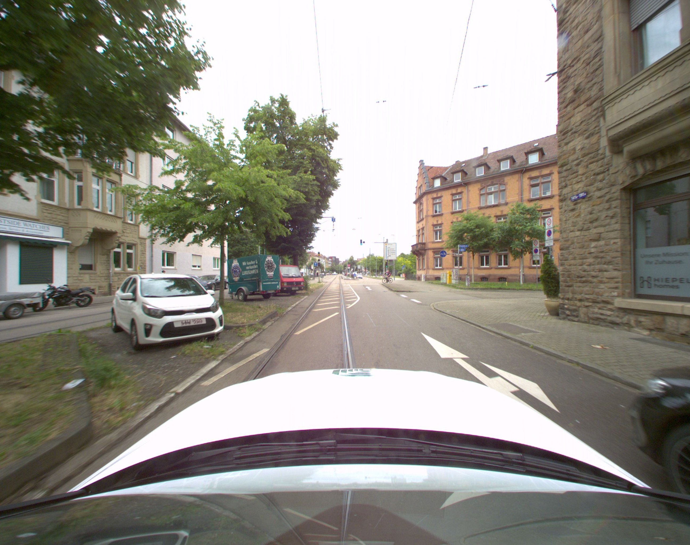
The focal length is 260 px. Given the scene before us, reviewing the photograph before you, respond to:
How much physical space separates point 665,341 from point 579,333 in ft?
4.11

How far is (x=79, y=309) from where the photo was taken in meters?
11.9

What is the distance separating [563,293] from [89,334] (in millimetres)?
12907

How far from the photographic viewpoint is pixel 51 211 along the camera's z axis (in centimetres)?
1388

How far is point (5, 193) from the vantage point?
3880mm

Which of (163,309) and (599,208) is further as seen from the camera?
(599,208)

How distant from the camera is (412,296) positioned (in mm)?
16537

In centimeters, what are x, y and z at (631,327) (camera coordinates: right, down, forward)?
(627, 125, 575)

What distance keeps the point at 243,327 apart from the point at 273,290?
6.92 m

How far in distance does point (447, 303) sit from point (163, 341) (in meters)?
11.1

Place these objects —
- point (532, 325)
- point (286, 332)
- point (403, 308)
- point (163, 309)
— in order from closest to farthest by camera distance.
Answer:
point (163, 309) → point (286, 332) → point (532, 325) → point (403, 308)

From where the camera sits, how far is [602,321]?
6.39m

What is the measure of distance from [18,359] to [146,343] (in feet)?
5.08

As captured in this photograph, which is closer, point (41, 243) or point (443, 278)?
point (41, 243)

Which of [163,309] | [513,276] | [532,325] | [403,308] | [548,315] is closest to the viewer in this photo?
[163,309]

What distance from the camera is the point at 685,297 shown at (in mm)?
5076

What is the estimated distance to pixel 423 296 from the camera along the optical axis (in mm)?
16657

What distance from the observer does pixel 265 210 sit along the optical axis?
31.9ft

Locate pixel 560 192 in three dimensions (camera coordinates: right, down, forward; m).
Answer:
(6.17, -2.26, 7.56)

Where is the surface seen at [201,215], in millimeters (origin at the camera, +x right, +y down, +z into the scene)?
(-4698, -1740, 8173)

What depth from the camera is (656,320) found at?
17.4 ft

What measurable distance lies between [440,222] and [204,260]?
3009cm

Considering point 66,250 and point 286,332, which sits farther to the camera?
point 66,250
